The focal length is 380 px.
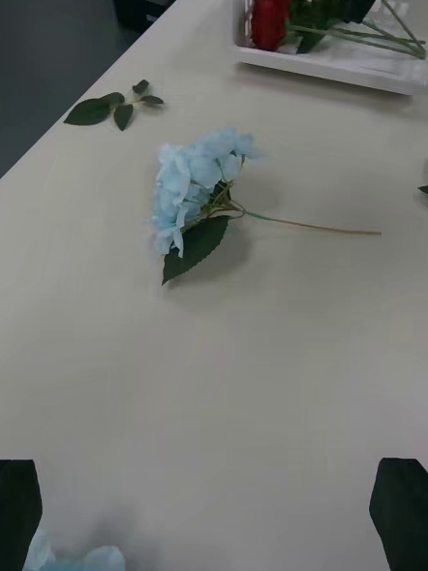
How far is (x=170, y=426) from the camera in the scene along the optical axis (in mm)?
368

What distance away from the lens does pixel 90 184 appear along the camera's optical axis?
527mm

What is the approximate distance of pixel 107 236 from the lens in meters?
0.482

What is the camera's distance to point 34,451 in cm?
35.7

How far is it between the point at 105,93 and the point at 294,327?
19.97 inches

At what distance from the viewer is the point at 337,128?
586 millimetres

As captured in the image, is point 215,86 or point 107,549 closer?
point 107,549

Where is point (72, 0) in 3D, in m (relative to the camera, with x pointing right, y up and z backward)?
(-0.898, 1.807, -2.346)

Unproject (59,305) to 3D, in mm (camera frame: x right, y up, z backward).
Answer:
(-177, -23, -433)

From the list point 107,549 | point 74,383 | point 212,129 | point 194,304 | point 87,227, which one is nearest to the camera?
point 107,549

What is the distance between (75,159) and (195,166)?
239 millimetres

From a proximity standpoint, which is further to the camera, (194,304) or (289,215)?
(289,215)

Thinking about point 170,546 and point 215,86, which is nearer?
point 170,546

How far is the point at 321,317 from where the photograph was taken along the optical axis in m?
0.424

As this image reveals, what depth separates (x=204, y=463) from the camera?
1.153 feet

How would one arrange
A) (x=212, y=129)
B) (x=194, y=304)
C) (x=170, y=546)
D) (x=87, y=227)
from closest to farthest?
(x=170, y=546)
(x=194, y=304)
(x=87, y=227)
(x=212, y=129)

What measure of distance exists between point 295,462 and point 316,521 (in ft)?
0.157

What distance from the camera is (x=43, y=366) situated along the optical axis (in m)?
0.397

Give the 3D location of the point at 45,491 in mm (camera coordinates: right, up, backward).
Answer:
(-153, -187, -340)

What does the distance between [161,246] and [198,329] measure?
0.113m

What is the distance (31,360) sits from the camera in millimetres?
401

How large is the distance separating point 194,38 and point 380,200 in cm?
49.3

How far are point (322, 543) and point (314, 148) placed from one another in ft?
1.603
